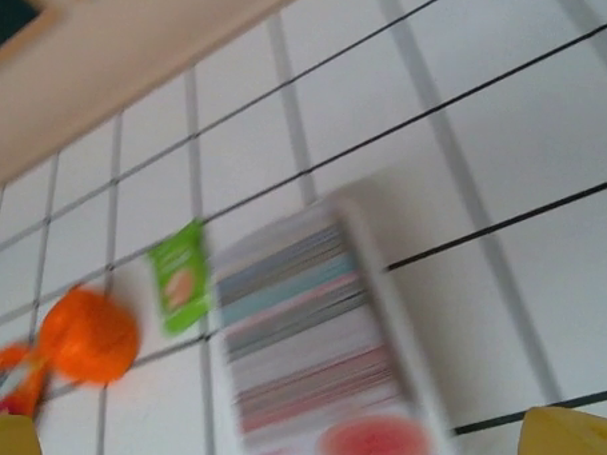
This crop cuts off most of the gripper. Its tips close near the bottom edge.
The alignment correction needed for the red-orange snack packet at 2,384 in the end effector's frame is 21.6 cm left and 21.7 cm down.
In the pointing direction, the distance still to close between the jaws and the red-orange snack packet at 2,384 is 26.2 cm.
